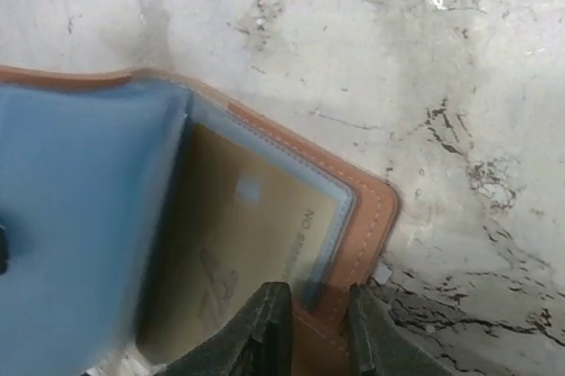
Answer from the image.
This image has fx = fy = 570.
Q1. Is the gripper pointing at the gold-brown card at [219, 255] tightly enough, meaning within 1cm? Write 1 for yes and 0 for no.
A1. 0

Q2. What forward distance along the approach axis separates the fingertips from the gold-brown card at [219, 255]? Use a full sentence.
A2. Moving straight along its axis, the tool tip reaches the level of the gold-brown card at [219, 255] after 2.3cm.

